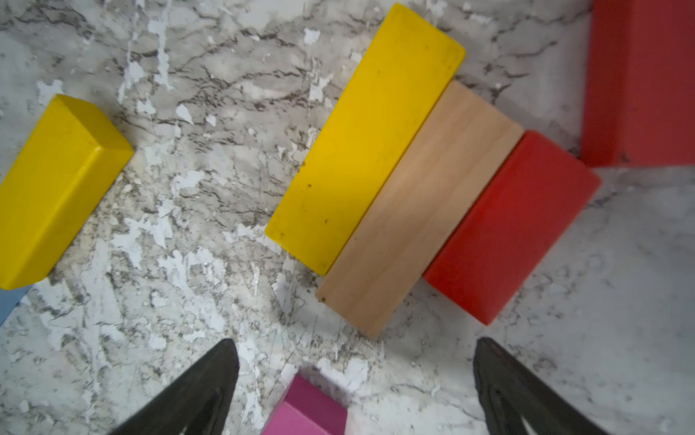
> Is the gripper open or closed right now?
The gripper is open.
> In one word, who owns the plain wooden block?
Unknown
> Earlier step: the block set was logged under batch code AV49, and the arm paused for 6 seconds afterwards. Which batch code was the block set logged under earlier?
The block set was logged under batch code AV49.
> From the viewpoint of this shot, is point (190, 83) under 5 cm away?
no
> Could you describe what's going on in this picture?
Several coloured blocks sit on a grey and white marbled surface, with a yellow, a plain wooden and a red one lined up side by side in the middle. Another yellow block is on the left, a red object is at the top right, and a magenta block is partly visible at the bottom. Two dark gripper fingers reach in from the bottom edge.
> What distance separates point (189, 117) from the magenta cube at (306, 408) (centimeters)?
13.2
